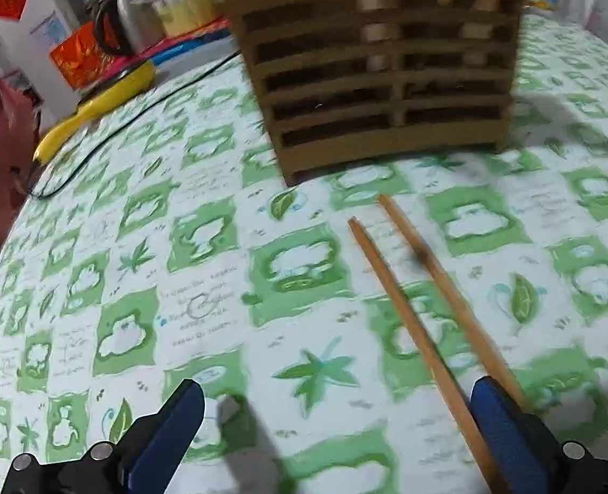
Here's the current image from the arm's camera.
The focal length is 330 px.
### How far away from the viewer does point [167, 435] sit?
8 centimeters.

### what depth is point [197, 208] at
19 centimeters.

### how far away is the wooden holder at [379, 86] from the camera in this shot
15 centimeters.

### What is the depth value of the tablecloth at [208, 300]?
15 centimeters.

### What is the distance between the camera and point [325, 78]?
14 centimeters.

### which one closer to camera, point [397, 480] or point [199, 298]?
Point [397, 480].

